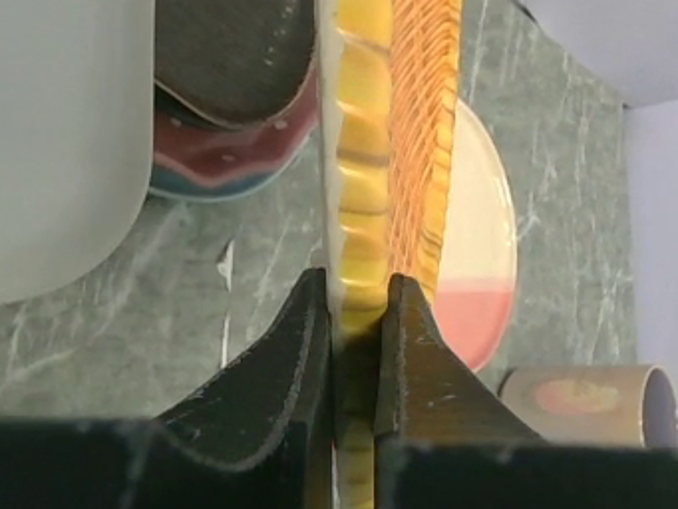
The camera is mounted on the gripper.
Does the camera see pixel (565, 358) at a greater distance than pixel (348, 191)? yes
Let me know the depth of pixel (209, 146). about 36.8 cm
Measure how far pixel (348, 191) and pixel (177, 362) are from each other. about 29.0 cm
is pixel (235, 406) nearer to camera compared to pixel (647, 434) yes
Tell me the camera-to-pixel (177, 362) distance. about 38.1 cm
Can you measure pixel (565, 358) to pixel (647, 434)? about 13.8 cm
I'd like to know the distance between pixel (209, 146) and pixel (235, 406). about 29.4 cm
